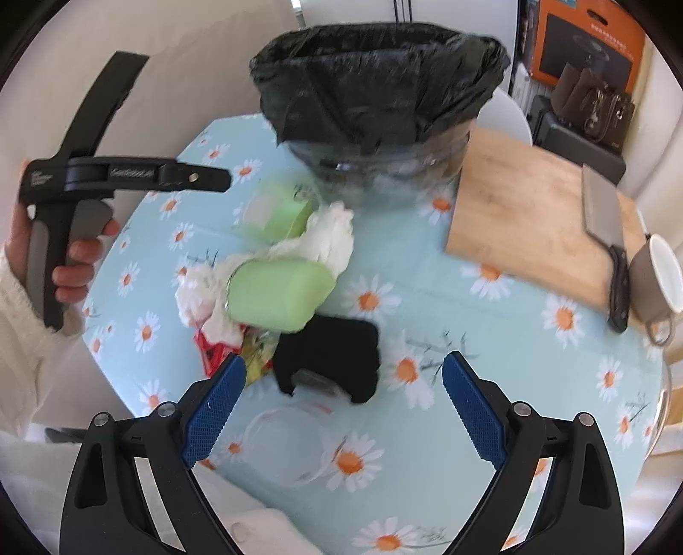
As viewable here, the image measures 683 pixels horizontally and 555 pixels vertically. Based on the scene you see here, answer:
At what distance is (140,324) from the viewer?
0.29 meters

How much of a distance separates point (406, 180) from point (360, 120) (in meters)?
0.09

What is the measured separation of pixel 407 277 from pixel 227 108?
2.321 ft

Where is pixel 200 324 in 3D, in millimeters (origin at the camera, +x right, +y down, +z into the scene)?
(-148, 42, 248)

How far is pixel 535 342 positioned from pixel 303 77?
1.002ft

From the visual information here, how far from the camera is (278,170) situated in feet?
1.20

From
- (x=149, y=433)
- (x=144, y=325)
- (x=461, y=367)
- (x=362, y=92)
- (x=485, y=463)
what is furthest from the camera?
(x=144, y=325)

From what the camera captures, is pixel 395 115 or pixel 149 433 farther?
pixel 395 115

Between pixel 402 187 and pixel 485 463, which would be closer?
pixel 485 463

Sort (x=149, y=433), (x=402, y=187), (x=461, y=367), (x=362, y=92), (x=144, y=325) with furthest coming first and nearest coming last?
(x=144, y=325), (x=402, y=187), (x=362, y=92), (x=461, y=367), (x=149, y=433)

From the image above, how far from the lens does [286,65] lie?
0.14 metres

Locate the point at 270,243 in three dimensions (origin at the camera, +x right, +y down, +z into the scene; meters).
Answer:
(-0.084, -0.049, 0.306)

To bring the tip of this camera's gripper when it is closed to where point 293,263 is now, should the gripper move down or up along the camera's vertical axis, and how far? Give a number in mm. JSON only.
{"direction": "up", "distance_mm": 53}

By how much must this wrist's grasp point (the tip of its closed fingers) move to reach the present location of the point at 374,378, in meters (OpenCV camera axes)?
(0.023, 0.032, 0.052)

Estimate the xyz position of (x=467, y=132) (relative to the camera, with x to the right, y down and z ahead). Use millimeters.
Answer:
(131, -156, 216)

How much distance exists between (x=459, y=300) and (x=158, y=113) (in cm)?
69.5

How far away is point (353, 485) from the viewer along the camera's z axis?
0.18m

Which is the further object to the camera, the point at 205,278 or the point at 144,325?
the point at 144,325

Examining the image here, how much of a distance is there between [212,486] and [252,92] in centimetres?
93.6

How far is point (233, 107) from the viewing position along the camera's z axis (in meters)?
0.59

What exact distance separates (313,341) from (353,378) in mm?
40

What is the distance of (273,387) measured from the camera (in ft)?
0.76

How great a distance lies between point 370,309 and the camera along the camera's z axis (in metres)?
0.25

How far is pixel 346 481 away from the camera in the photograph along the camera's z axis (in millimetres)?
185

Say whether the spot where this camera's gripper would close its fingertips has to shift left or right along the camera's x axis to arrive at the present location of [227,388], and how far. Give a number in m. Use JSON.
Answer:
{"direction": "left", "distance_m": 0.045}

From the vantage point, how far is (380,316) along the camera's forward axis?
0.805ft

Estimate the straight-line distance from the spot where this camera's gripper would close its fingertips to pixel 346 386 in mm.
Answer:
59
